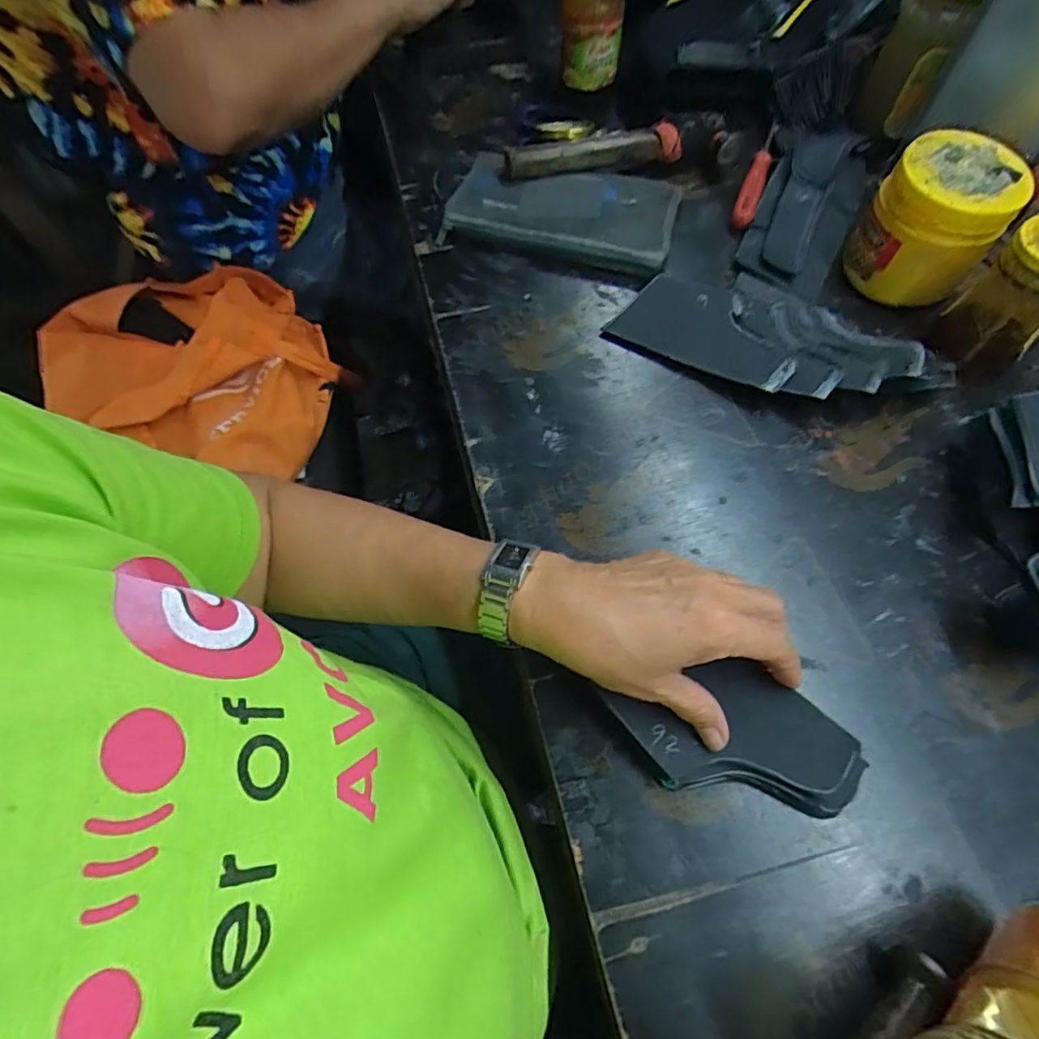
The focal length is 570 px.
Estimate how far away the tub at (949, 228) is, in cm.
44.8
